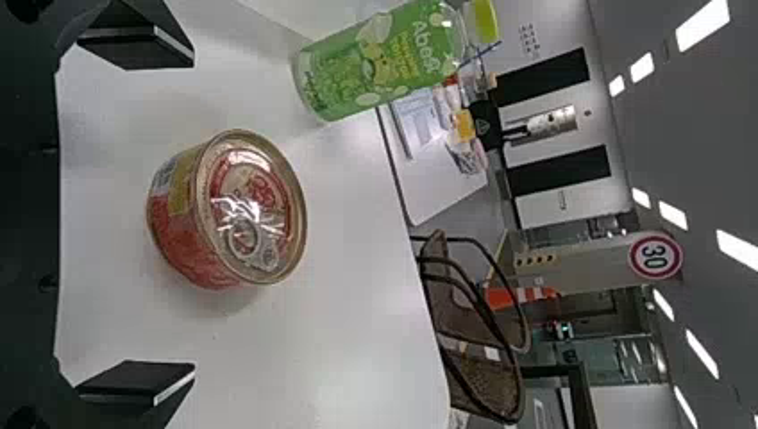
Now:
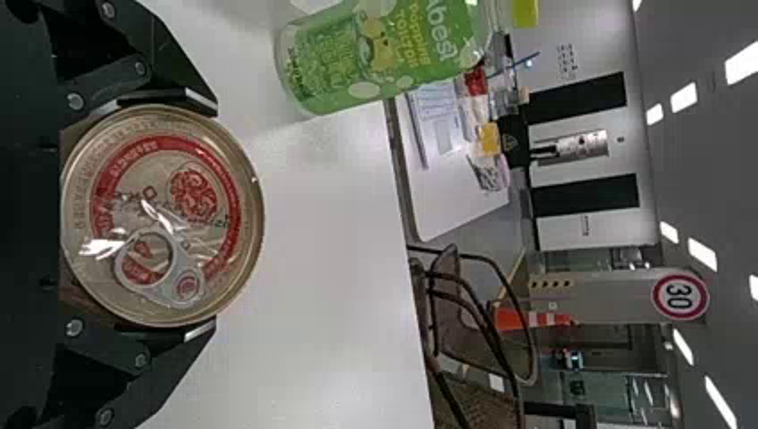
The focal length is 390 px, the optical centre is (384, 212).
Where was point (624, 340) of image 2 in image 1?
[609, 306]
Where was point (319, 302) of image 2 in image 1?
[348, 273]
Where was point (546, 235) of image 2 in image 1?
[525, 213]
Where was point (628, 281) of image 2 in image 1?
[606, 248]
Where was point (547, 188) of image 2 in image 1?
[522, 167]
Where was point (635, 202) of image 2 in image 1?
[607, 172]
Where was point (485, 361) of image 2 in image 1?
[480, 336]
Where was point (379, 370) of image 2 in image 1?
[399, 329]
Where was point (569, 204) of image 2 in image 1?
[545, 181]
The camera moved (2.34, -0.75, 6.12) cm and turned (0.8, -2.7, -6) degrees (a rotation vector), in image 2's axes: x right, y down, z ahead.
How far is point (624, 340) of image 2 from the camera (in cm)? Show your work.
In image 1: (609, 306)
Lens distortion: small
Without the rotation = (609, 306) rotated by (-0.8, 2.7, 6) degrees = (623, 339)
Disparity in x = 623 - 624 = -1 px, too small to triangulate
Depth: about 631.9 cm
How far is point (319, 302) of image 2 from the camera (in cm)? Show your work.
In image 1: (348, 273)
Lens distortion: small
Without the rotation = (348, 273) rotated by (-0.8, 2.7, 6) degrees = (360, 275)
Disparity in x = 360 - 319 = 41 px
Pixels from centre = 360 - 384 = -24 px
Depth = (focal length * move right - pixels from centre * move ahead) / disparity = (390 * 2.34 - (-24) * 6.12) / 41 = (912.6 - (-146.88)) / 41 = 1059.48 / 41 = 25.8 cm
